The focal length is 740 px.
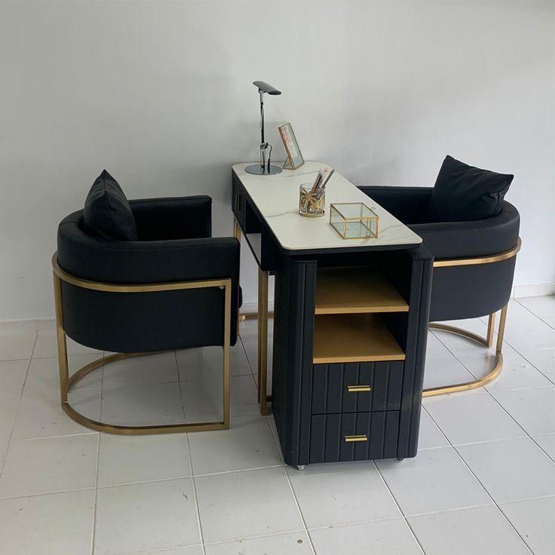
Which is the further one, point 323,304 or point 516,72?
point 516,72

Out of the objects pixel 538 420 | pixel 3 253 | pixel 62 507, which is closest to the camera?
pixel 62 507

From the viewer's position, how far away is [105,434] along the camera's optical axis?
263cm

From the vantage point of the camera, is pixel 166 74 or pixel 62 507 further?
pixel 166 74

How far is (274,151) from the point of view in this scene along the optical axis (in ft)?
11.2

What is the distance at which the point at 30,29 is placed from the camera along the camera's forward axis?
299 cm

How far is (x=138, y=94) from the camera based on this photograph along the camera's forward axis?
317cm

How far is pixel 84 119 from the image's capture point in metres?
3.16

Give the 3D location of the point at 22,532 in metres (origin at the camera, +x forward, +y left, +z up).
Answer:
(2.15, 0.74, -0.74)

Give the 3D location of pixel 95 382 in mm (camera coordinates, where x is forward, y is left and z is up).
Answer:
(2969, 734, -424)

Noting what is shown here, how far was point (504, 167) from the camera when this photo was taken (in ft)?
12.0

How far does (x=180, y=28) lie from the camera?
122 inches

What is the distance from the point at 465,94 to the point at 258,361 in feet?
5.38

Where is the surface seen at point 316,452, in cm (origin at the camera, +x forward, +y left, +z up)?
(242, -13, -57)

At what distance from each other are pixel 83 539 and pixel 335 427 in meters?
0.84

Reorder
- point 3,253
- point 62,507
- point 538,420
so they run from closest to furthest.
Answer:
point 62,507
point 538,420
point 3,253

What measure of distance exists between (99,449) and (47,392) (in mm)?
466

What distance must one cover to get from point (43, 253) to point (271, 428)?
4.57 ft

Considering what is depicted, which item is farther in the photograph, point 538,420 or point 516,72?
point 516,72

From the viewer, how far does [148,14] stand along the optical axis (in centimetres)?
306

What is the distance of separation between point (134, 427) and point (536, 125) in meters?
2.41

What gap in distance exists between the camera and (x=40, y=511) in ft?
7.33

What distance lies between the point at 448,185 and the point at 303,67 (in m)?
0.85
